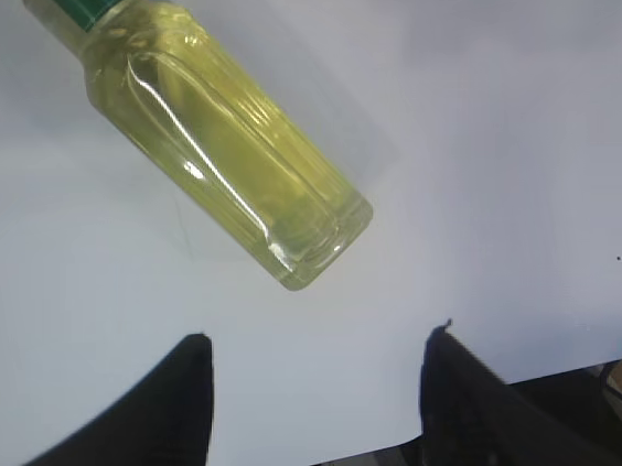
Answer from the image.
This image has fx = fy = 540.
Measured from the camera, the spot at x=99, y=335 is 31.9 centimetres away.
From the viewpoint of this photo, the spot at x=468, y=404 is 9.1 centimetres away.
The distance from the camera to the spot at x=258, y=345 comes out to 33.3 centimetres.
